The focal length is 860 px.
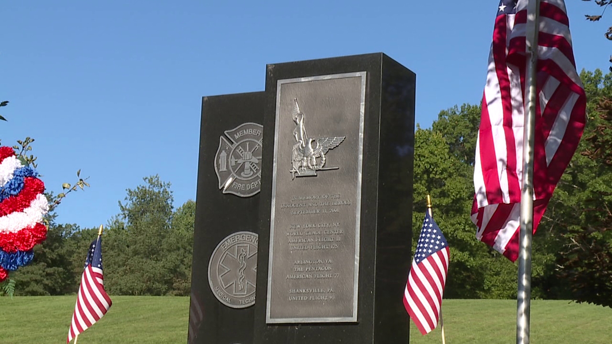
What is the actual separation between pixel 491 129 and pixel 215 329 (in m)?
5.60

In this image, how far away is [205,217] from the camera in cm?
1261

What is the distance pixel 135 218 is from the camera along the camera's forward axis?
2576 inches

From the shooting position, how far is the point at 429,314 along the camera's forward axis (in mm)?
11164

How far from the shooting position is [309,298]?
9586mm

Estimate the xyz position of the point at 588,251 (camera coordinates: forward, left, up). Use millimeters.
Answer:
(15680, -5125, -1450)

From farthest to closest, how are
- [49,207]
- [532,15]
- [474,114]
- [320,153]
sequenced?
1. [474,114]
2. [320,153]
3. [532,15]
4. [49,207]

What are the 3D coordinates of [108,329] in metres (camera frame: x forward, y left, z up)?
(25.81, 5.90, -4.72)

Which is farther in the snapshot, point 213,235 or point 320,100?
point 213,235

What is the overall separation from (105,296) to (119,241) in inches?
1776

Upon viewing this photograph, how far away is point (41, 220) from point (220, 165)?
6073mm

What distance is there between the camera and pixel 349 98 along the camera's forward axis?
988cm

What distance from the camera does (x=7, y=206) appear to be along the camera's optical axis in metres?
6.71

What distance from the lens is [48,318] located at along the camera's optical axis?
92.7 feet

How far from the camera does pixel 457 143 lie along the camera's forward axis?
54469 millimetres

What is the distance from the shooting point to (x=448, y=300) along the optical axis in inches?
1382

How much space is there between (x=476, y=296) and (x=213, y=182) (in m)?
38.1

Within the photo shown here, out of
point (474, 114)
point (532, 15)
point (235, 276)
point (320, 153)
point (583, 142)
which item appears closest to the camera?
point (532, 15)

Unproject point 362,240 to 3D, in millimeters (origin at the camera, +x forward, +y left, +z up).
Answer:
(9453, -623, -752)

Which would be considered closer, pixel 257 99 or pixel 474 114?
pixel 257 99

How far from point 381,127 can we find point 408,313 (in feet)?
7.49

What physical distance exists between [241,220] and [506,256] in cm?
482
